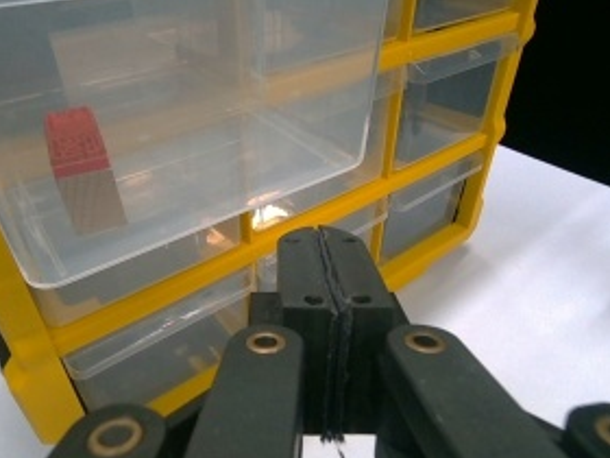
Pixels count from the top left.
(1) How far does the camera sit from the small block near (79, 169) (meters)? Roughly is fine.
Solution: 0.11
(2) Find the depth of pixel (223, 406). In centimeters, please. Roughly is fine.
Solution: 6
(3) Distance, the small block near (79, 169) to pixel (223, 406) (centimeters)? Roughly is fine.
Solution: 7
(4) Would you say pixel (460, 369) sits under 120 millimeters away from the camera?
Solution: yes
